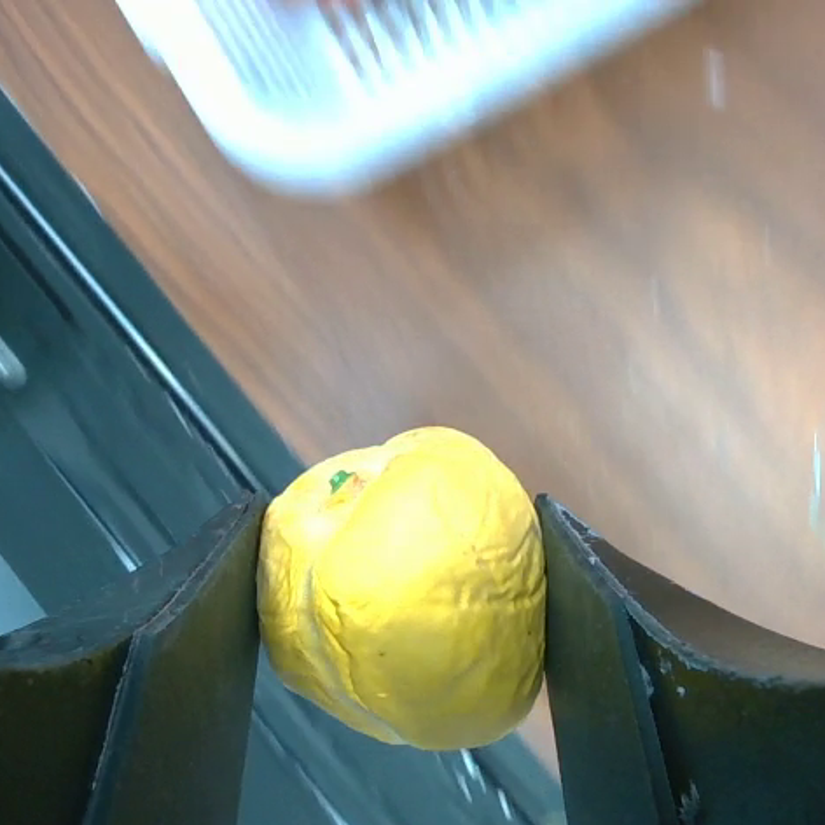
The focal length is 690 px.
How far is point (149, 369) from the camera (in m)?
0.312
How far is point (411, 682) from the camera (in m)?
0.109
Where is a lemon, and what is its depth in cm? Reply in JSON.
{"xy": [404, 568], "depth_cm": 11.0}
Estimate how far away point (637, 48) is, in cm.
27.7
